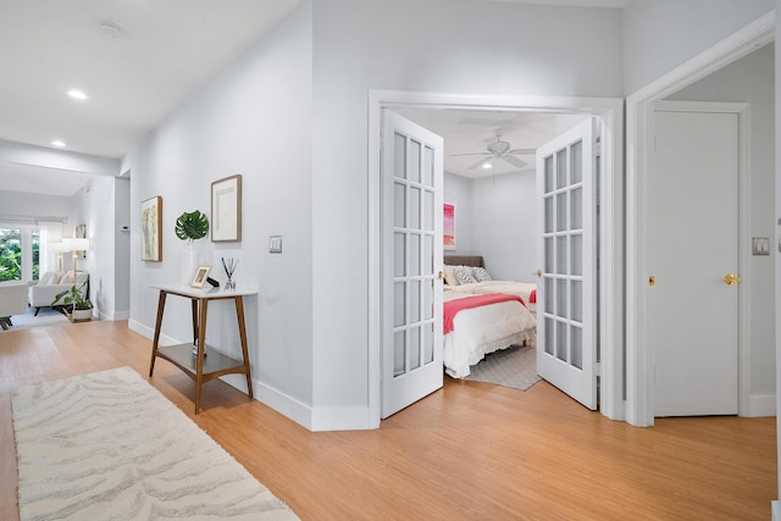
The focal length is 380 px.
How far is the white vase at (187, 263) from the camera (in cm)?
313.8
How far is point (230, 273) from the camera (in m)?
3.010
